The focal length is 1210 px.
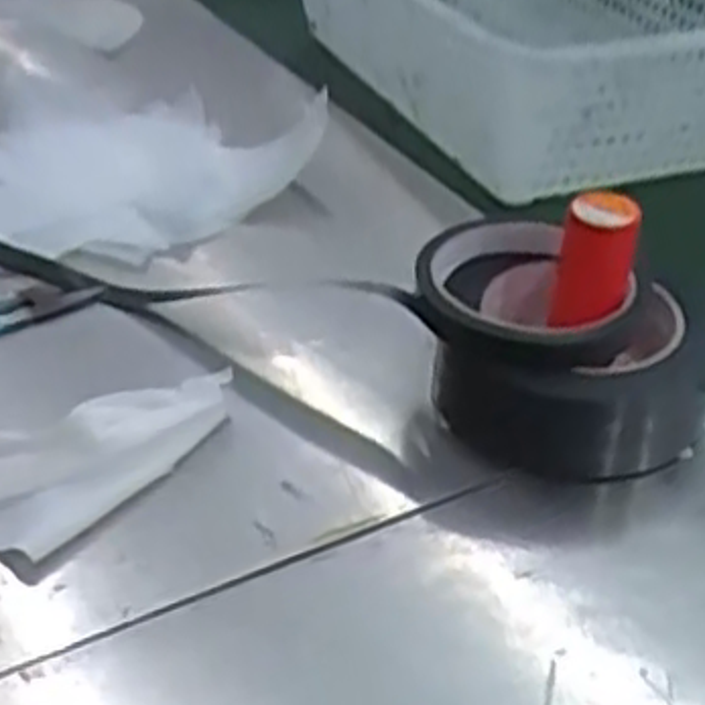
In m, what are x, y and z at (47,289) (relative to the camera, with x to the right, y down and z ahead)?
(-0.157, -0.033, 0.620)

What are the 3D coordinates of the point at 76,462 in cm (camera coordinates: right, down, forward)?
(-11.4, 4.5, 49.2)

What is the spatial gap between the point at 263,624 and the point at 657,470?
0.192m

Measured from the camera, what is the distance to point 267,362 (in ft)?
1.899

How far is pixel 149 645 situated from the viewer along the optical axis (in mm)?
438

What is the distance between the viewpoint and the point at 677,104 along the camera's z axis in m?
0.768

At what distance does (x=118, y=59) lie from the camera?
0.926 meters

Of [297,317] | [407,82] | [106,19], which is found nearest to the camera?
[297,317]

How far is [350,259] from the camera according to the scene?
0.742 metres

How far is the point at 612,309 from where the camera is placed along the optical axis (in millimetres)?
527

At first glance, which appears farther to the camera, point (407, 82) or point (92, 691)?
point (407, 82)

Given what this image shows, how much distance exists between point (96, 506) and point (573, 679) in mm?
201

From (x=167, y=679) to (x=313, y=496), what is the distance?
0.367ft

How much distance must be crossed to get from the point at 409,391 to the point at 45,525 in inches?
7.77

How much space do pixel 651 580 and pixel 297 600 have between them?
14.2 cm

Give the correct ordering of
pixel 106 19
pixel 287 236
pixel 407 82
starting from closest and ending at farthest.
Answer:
pixel 287 236
pixel 407 82
pixel 106 19

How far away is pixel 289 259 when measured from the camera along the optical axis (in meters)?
0.718

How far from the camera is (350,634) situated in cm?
44.0

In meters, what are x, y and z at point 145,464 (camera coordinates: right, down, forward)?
(-0.087, 0.047, 0.503)

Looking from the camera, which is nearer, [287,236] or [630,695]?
[630,695]

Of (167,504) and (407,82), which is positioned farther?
(407,82)

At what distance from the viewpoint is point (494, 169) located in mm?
767

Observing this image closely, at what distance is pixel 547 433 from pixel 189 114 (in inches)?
14.80
